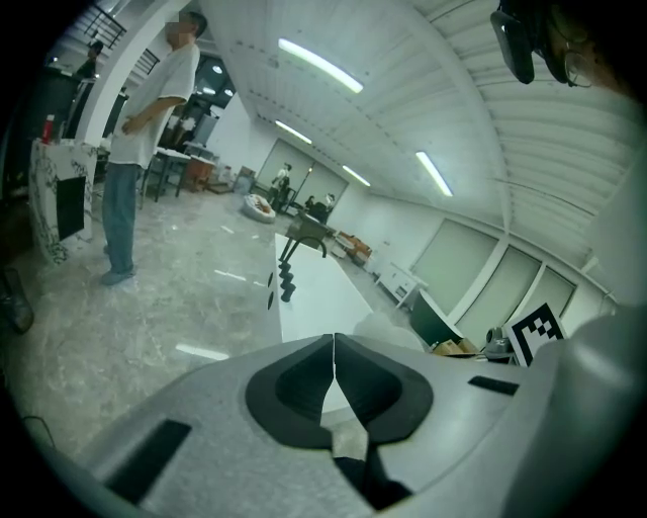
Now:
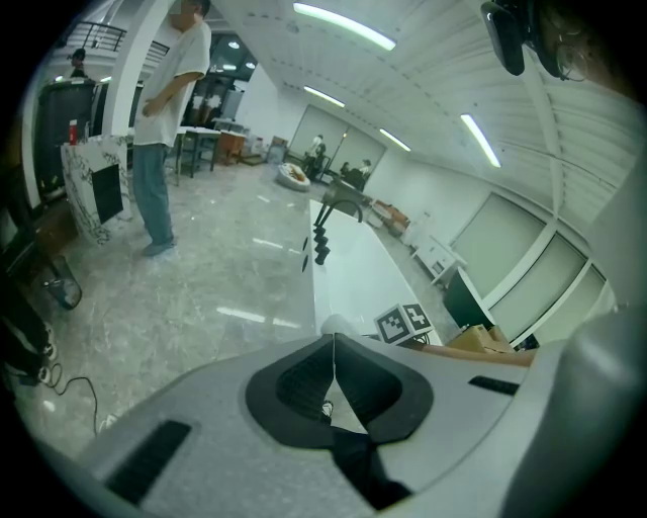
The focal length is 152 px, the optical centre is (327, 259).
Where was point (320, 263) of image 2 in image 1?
[287, 300]
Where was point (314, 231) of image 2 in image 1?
[280, 266]
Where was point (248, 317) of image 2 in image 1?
[211, 356]
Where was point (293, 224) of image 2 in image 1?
[258, 256]
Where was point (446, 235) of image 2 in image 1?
[405, 261]
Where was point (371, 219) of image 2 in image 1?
[335, 249]
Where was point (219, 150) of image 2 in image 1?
[187, 175]
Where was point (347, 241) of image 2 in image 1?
[312, 275]
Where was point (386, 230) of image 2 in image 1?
[350, 259]
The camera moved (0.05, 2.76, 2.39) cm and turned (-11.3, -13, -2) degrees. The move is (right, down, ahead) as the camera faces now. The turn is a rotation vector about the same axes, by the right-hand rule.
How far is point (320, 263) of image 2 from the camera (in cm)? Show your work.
Match in image 1: (287, 300)
Lens distortion: small
Corrected for the turn = (287, 300) rotated by (11.3, 13, 2) degrees = (322, 267)
Disparity in y = 267 - 263 = 4 px, too small to triangulate
Depth: about 73.2 cm
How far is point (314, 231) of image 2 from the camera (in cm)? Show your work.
Match in image 1: (280, 266)
Lens distortion: small
Corrected for the turn = (280, 266) rotated by (11.3, 13, 2) degrees = (316, 235)
Disparity in y = 235 - 231 = 4 px, too small to triangulate
Depth: about 90.5 cm
